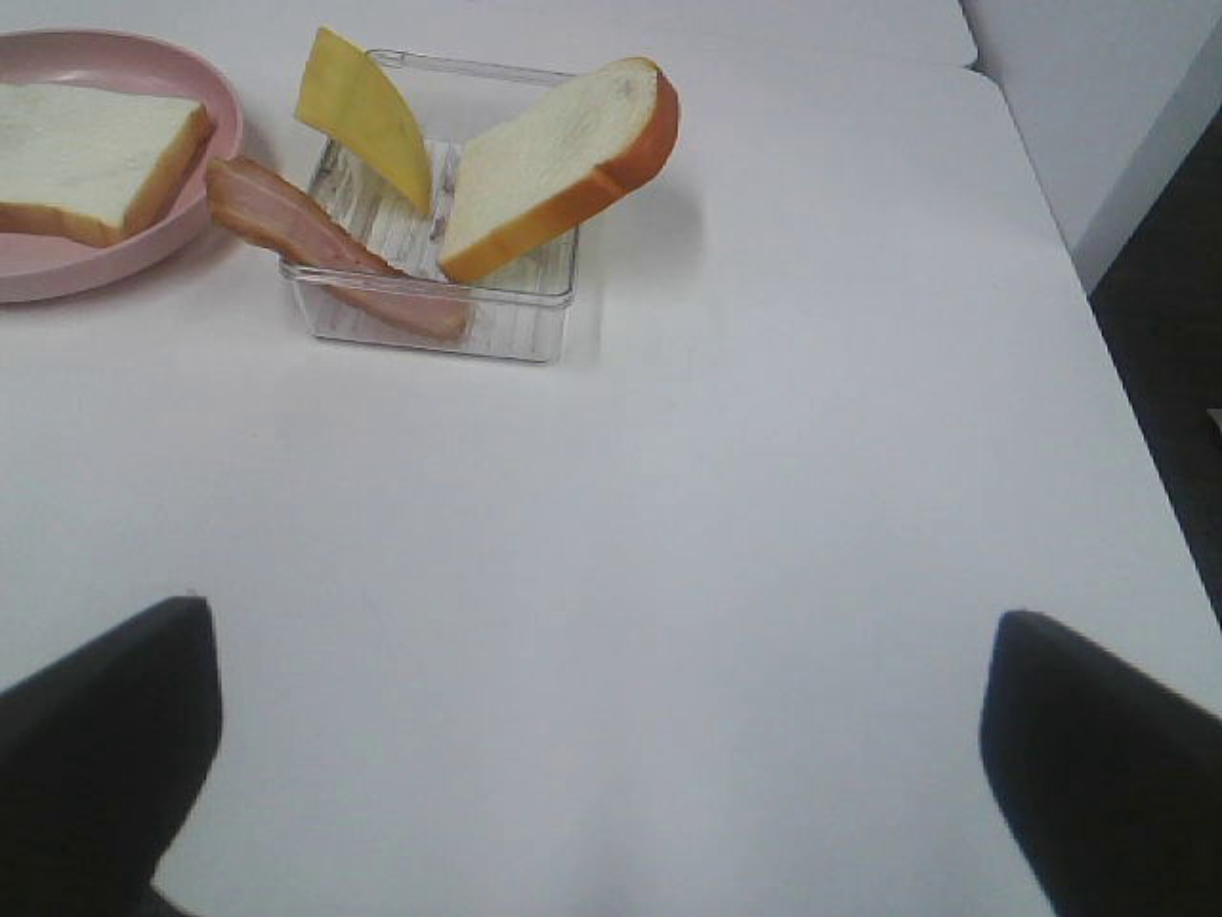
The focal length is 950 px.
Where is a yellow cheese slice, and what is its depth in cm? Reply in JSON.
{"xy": [350, 100], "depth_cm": 49.1}
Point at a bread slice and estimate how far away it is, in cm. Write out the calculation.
Location: (596, 138)
Edges: (445, 232), (673, 89)
Span in the image = sqrt((673 - 445)**2 + (232 - 89)**2) = 269 px
True span ~ 13.1 cm
Depth = focal length * true span / span in the image = 950 * 13.1 / 269 = 46.3 cm
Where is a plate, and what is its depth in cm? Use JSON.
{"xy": [41, 266], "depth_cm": 46.2}
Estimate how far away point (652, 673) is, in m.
0.364
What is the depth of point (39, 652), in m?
0.350
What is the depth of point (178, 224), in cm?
46.1
